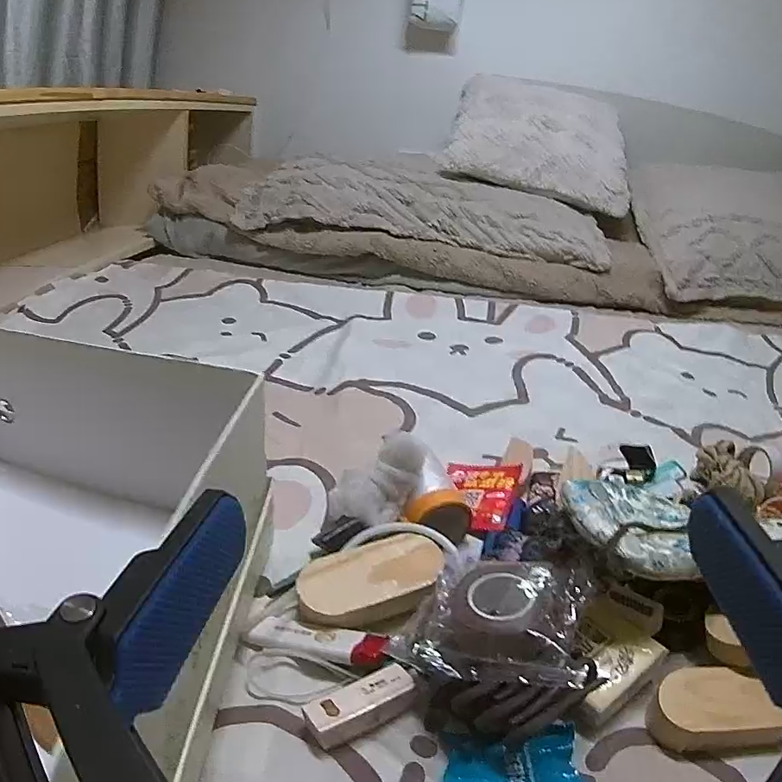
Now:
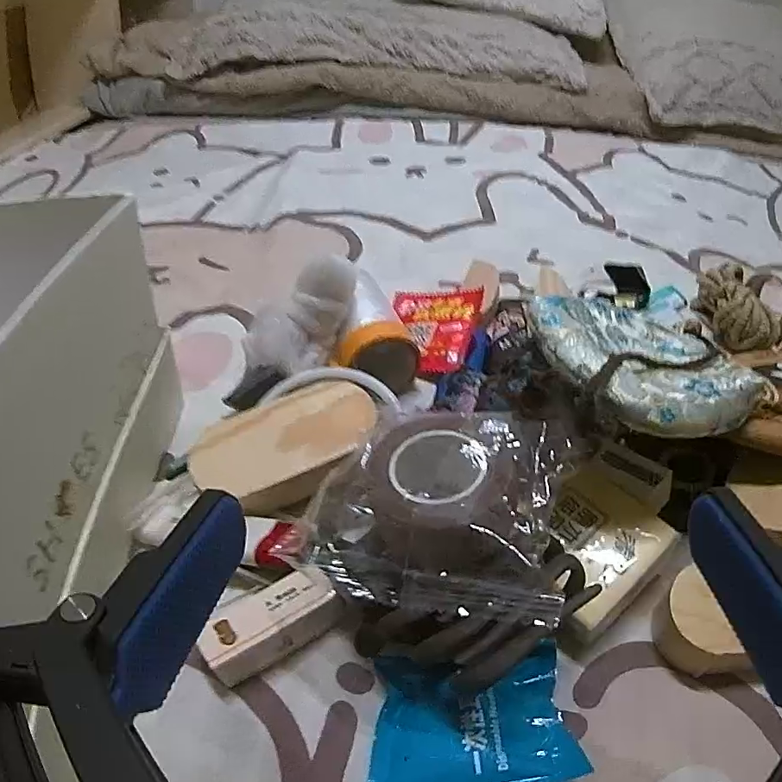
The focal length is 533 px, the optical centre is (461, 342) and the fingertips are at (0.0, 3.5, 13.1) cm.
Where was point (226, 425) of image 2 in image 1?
[325, 561]
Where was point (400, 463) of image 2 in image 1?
[476, 594]
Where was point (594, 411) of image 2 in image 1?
[607, 562]
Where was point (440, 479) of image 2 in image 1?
[505, 604]
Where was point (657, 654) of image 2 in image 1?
[649, 736]
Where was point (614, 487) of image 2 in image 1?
[618, 616]
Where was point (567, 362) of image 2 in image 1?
[589, 530]
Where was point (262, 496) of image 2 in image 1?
[355, 615]
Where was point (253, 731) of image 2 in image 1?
out of view
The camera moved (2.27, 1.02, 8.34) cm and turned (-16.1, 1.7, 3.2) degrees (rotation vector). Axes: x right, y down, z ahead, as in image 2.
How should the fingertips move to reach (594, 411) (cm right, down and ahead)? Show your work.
In image 1: (607, 562)
Lens distortion: too large to triangulate
Estimated depth ≈ 16.9 cm
Right of the camera = (x − centre x) × depth / focal length = (594 − 461) × 16.9 / 533 = 4.2 cm
Down from the camera = (y − centre y) × depth / focal length = (411 − 342) × 16.9 / 533 = 2.2 cm
From the fingertips = (right, down, depth) − fingertips = (4.2, 2.2, 16.9) − (0.0, 3.5, 13.1) = (4.2, -1.3, 3.8) cm
Is that point where the fingertips would close? no
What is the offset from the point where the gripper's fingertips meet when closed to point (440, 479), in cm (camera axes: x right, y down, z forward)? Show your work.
In image 1: (505, 604)
Lens distortion: too large to triangulate
Estimated depth ≈ 15.2 cm
Right of the camera = (x − centre x) × depth / focal length = (440 − 461) × 15.2 / 533 = -0.6 cm
Down from the camera = (y − centre y) × depth / focal length = (479 − 342) × 15.2 / 533 = 3.9 cm
From the fingertips = (right, down, depth) − fingertips = (-0.6, 3.9, 15.2) − (0.0, 3.5, 13.1) = (-0.6, 0.4, 2.1) cm
Is that point where the fingertips would close? no
